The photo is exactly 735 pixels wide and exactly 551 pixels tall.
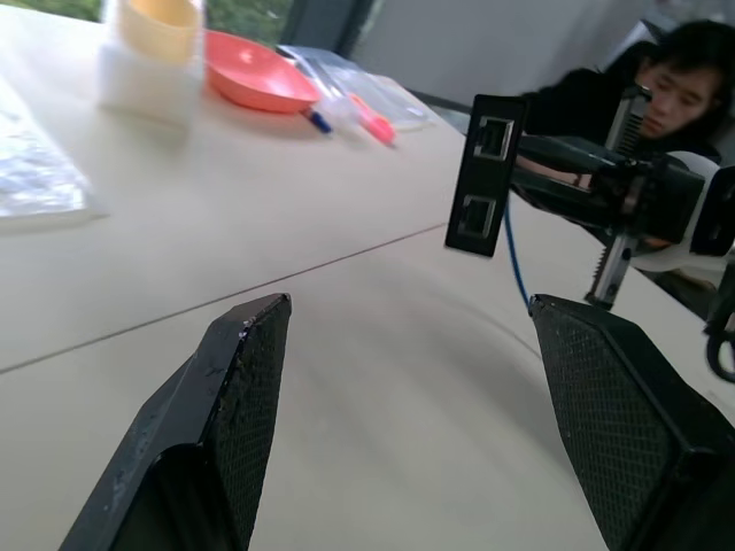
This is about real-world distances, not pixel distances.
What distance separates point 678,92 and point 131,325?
1.048 meters

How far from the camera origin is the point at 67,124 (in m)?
0.342

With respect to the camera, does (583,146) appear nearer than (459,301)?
Yes

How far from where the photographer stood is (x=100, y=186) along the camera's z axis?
1.011 ft

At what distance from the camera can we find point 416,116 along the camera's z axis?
2.650ft

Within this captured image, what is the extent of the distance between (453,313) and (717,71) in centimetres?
87.4

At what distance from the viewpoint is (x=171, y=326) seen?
9.82 inches

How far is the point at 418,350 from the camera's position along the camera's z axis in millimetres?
323

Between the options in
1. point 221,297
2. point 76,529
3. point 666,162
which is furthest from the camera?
point 221,297

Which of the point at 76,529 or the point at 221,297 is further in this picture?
the point at 221,297

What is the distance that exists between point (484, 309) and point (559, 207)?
0.191 m

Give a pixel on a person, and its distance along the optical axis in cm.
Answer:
(677, 93), 88.2 cm

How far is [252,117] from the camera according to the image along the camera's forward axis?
498mm

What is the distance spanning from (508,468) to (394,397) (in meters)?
0.081

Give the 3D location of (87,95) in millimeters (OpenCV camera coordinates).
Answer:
(-239, -155, 386)

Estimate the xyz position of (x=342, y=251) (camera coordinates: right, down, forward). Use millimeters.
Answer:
(-20, -20, 375)

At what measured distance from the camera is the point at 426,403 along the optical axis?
0.943ft

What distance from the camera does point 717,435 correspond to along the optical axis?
57 mm
